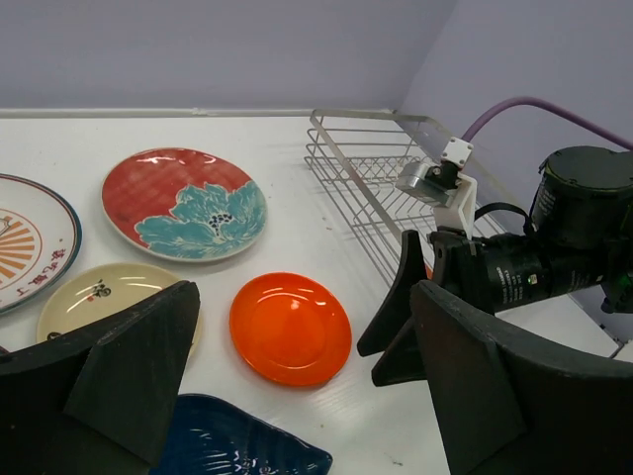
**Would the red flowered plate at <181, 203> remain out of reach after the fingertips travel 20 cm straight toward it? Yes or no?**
yes

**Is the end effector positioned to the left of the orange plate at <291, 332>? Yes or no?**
no

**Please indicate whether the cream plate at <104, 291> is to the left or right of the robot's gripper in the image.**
left

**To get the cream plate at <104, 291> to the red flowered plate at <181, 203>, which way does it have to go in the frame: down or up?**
up

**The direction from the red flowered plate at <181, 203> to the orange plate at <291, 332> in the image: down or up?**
down

